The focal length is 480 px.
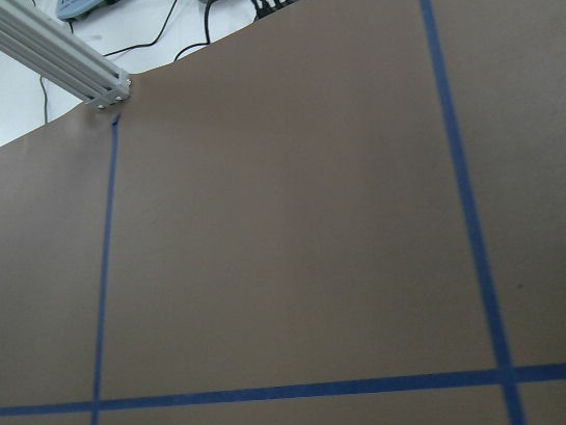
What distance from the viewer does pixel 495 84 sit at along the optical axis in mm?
367

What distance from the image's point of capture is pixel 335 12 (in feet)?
1.582

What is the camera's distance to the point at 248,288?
0.447 meters

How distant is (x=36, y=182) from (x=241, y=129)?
0.414 meters

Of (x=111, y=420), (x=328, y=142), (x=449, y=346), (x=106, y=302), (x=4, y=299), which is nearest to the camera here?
(x=449, y=346)

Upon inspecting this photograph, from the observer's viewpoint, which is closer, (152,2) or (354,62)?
(354,62)

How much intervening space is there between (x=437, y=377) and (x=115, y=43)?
87.2cm

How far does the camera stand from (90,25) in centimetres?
101.1

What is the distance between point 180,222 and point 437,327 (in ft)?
0.983

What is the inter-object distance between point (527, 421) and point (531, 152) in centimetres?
17.7

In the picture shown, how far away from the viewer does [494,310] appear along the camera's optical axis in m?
0.322

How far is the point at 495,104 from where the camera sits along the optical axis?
36.2 centimetres

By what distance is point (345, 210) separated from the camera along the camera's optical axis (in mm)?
411

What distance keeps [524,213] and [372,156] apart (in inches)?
5.12

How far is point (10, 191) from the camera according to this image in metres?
0.788

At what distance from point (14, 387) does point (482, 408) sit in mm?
590

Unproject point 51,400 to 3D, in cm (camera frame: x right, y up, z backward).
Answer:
(-28.0, -22.7, -57.2)

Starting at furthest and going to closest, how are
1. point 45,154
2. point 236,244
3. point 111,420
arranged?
point 45,154 > point 111,420 > point 236,244

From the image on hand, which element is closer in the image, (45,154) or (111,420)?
(111,420)

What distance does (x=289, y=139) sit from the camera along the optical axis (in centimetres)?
47.1

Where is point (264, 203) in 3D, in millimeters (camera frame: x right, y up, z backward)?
(-18, 9, -466)

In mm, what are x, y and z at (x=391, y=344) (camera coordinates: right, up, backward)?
(80, -98, -356)

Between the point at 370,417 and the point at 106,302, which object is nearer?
the point at 370,417
